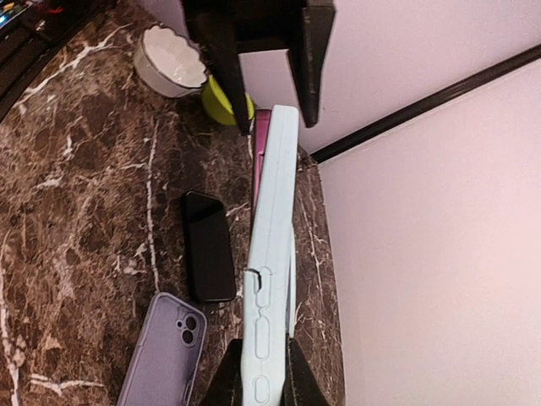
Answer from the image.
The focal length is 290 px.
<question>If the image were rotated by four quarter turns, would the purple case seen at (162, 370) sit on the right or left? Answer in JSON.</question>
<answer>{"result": "left"}</answer>
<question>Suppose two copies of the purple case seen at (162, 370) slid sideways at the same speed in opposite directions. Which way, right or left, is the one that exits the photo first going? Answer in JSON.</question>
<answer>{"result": "left"}</answer>
